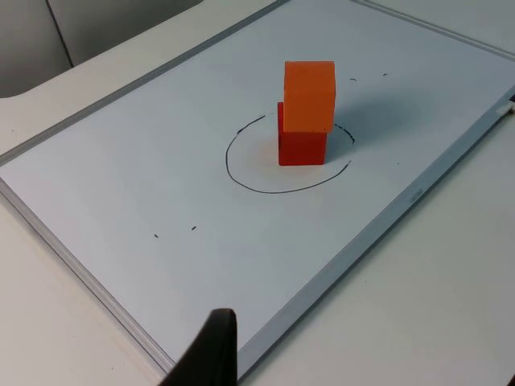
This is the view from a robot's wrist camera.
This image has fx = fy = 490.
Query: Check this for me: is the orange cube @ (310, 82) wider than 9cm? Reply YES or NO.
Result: NO
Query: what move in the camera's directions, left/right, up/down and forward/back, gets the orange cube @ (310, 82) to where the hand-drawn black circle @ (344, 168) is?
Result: right by 4.3cm, down by 7.7cm, forward by 6.2cm
